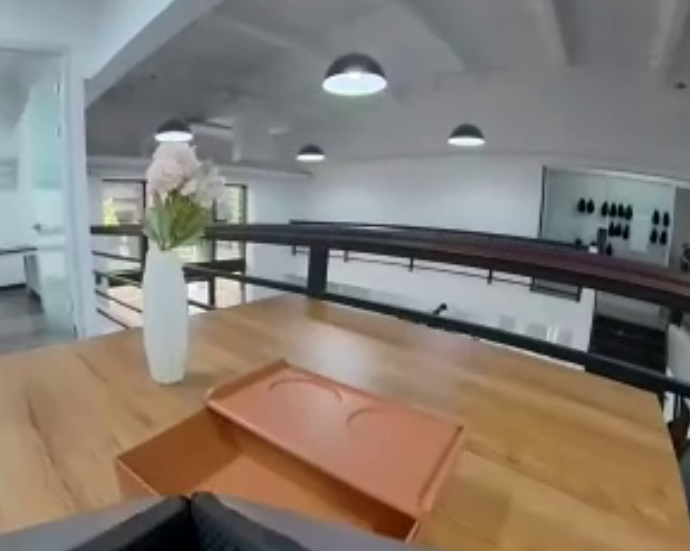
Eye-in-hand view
Camera-to-point (225, 397) range (meters)? Reply in plain English.
Answer: I'd estimate 0.38 m.
between point (435, 34) and point (177, 103) which is further from camera
Reply in plain English.
Answer: Point (177, 103) is the farther one.
Say the depth of point (13, 44). (Unit: meters) Reply in plain English.
Answer: 1.74 m.
From this vantage point, how far off is point (216, 56) (meters)? Reply in plain English.
Answer: Maybe 4.57 m.
what's the gap in depth from point (199, 468) to point (153, 60)
(Unit: meters) Reply in plain English.
Answer: Around 4.00 m deeper.
If you measured straight from point (199, 468) to point (216, 56) with a ruler, what would you get (meters)? Reply in plain English.
Answer: They're about 5.60 m apart.
